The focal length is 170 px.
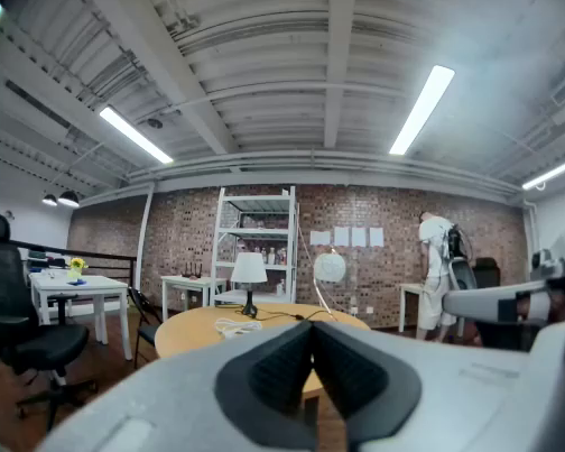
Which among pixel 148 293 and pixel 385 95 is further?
pixel 148 293

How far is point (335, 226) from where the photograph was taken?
2268mm

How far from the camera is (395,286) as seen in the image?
1.958 m

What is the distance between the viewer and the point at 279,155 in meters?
2.069

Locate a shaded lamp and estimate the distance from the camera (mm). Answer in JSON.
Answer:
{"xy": [249, 271], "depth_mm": 859}

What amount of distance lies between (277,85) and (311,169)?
1.404 metres

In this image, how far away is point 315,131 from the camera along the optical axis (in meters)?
2.069

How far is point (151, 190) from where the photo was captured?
271.2cm

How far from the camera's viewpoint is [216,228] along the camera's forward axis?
1.904 metres

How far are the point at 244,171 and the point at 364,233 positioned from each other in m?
2.065

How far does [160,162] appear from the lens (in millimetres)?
2407

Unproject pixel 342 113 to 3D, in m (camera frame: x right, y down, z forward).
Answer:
(0.658, -1.312, 1.687)

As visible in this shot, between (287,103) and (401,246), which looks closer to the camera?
(287,103)

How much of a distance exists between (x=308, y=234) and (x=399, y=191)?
1.604 metres

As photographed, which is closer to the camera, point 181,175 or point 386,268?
point 386,268

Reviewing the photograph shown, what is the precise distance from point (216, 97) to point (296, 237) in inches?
71.75

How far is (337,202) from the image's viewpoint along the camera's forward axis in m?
2.336

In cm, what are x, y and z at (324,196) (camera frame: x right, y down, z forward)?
(60.5, -43.1, 238.2)
